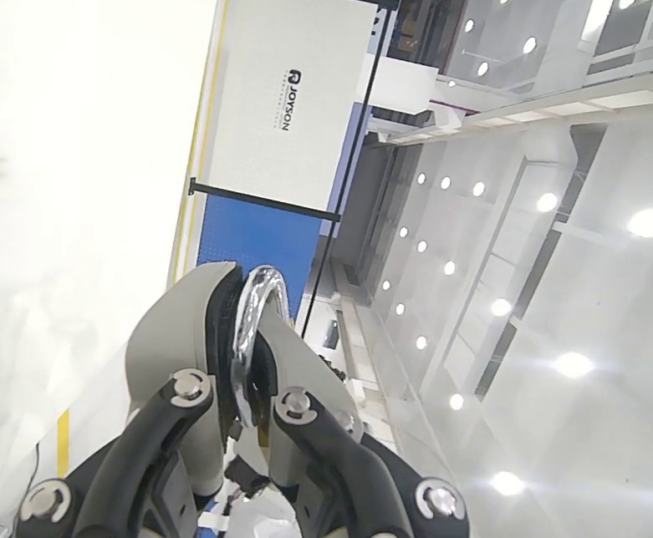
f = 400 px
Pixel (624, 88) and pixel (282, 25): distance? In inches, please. 283.1 inches
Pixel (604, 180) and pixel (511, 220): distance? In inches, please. 80.5 inches
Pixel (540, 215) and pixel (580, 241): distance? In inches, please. 44.4 inches
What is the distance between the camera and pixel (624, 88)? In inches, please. 295.8 inches
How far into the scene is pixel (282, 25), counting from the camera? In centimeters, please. 281.8 centimeters
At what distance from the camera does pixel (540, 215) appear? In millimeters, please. 9906 millimeters
